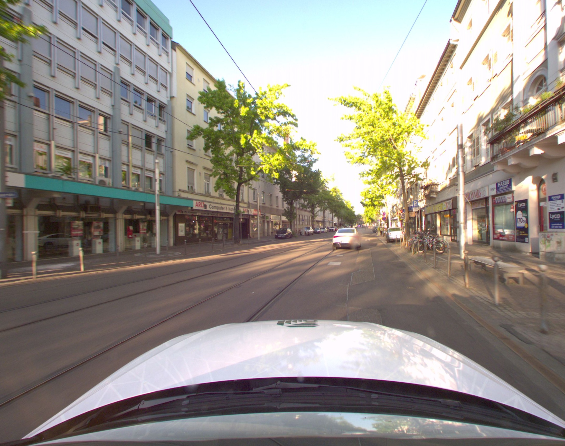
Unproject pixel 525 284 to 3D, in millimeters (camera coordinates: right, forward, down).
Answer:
(5964, 5823, 1494)

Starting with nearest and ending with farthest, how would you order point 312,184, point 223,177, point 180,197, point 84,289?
1. point 84,289
2. point 180,197
3. point 223,177
4. point 312,184

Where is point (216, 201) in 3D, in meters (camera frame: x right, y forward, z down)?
(-7.33, 28.33, -2.34)

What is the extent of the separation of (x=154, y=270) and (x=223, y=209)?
1644 centimetres

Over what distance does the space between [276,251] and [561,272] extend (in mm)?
12566

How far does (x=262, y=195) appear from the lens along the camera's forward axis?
134 ft

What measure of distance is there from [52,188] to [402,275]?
600 inches

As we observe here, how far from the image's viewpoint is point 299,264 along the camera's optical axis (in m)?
10.1

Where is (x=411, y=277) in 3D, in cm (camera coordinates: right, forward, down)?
(396, 742, 166)

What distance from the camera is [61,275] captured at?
31.2 feet

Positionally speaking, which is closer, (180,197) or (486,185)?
(486,185)

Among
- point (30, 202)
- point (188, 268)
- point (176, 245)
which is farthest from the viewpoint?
point (176, 245)

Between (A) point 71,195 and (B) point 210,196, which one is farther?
(B) point 210,196

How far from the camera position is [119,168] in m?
17.5

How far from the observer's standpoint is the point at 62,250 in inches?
745

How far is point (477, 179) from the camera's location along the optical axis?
15.7 m

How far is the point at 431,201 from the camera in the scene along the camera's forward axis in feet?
86.0

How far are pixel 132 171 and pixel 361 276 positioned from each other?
61.1ft

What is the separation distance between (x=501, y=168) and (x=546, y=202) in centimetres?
254

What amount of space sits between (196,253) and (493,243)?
59.8 ft

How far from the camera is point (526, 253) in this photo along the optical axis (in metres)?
10.9

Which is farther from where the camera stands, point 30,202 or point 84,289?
point 30,202

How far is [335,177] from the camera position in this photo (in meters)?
71.6
